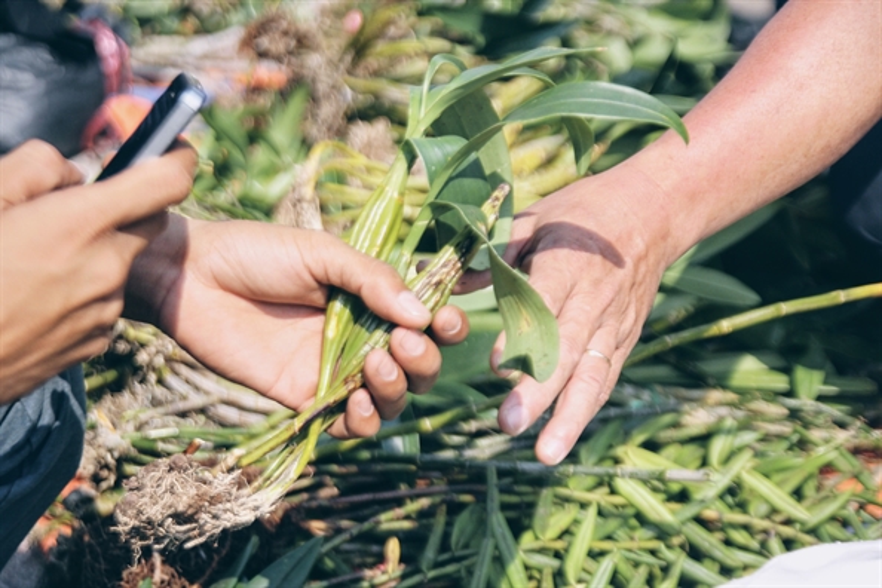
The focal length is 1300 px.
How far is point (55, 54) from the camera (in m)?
1.202
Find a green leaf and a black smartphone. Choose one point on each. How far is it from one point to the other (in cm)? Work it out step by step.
Green leaf: at (569, 112), depth ≈ 73.3 cm
Black smartphone: at (159, 125), depth ≈ 68.6 cm
Offset in the image plane ≈ 22.2 cm
Depth offset = 73.3 − 68.6 = 4.7 cm
Distance = √(offset in the image plane² + depth offset²) = √(22.2² + 4.7²) = 22.7 cm
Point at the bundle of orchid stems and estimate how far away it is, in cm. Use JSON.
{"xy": [379, 230], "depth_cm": 83.0}
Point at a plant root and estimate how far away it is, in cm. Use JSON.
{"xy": [184, 505], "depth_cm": 75.7}
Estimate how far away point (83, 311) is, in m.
0.670
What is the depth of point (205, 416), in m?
0.974
